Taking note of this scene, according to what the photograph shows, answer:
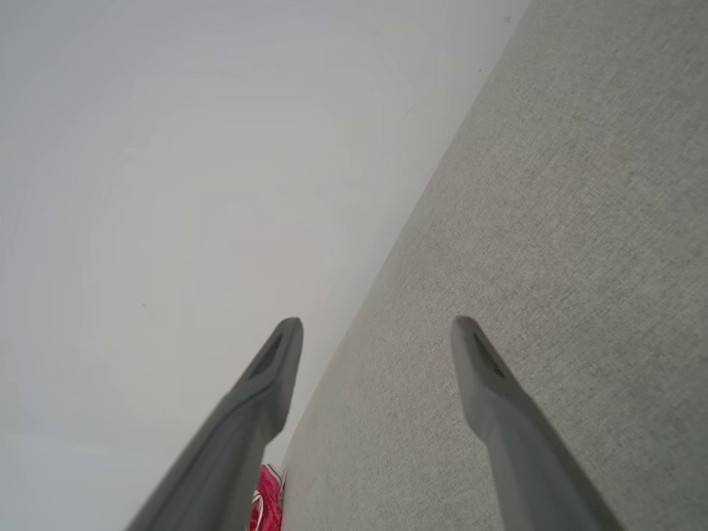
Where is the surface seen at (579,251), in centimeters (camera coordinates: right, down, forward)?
(11.0, -0.7, 17.4)

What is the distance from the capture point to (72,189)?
58.4 cm

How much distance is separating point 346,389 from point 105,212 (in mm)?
489

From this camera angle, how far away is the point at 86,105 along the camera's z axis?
524mm

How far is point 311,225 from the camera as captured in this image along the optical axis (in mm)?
631

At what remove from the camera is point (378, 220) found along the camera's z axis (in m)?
0.629

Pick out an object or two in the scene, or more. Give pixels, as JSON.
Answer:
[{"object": "garment", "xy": [265, 498]}]

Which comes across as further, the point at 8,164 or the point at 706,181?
the point at 8,164

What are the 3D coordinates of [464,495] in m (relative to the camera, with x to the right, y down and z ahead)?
(0.062, 0.129, 0.203)

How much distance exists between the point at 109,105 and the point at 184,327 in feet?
1.341

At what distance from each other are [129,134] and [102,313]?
362 millimetres

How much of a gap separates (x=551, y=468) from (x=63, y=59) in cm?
68.1

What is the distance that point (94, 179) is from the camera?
0.578m

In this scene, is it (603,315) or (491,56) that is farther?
(491,56)

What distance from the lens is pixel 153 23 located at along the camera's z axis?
1.555 ft

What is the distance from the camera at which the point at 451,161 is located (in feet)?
1.166

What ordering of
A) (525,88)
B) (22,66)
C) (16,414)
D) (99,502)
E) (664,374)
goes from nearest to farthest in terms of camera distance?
(664,374) < (525,88) < (22,66) < (16,414) < (99,502)

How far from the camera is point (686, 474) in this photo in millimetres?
114
